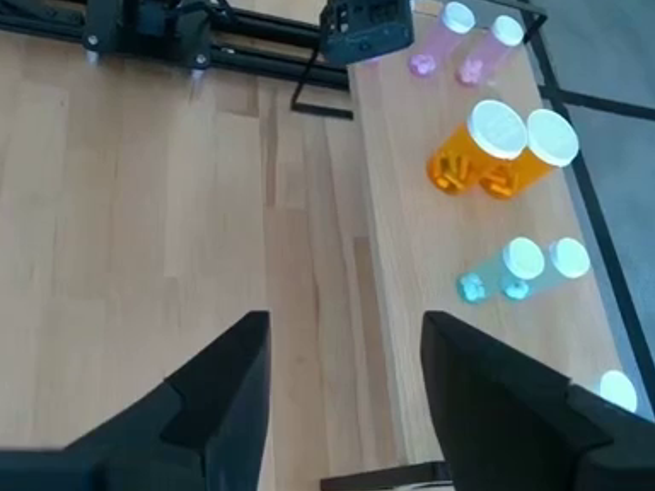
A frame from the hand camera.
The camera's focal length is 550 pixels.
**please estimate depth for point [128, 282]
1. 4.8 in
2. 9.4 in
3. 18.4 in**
3. 18.4 in

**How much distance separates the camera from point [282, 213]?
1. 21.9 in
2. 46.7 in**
1. 21.9 in

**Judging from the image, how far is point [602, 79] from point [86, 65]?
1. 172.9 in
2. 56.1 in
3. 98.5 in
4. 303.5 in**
3. 98.5 in

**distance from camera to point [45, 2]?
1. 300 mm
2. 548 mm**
2. 548 mm

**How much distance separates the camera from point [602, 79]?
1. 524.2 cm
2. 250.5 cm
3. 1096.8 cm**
2. 250.5 cm

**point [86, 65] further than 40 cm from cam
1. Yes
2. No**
1. Yes

